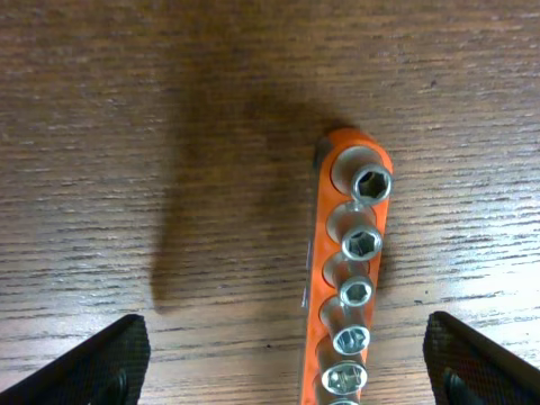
- Is the orange socket rail near <347, 138> on the left or right of the gripper as seen in the photo?
= right
